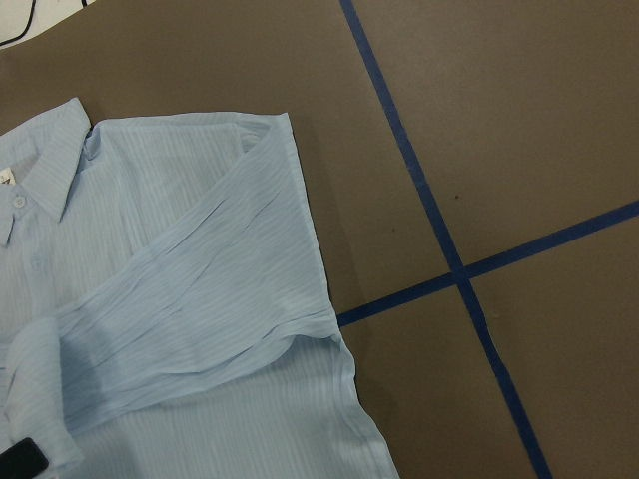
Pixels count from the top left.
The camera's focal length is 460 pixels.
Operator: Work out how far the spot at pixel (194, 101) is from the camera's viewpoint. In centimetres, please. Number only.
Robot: 43.6
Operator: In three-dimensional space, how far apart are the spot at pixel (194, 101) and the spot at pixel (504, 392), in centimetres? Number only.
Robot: 36.3
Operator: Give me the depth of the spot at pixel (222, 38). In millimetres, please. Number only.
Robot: 438
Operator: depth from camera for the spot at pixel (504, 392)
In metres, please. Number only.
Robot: 0.330
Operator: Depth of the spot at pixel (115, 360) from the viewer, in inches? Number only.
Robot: 16.2
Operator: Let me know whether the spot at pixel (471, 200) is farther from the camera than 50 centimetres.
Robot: no
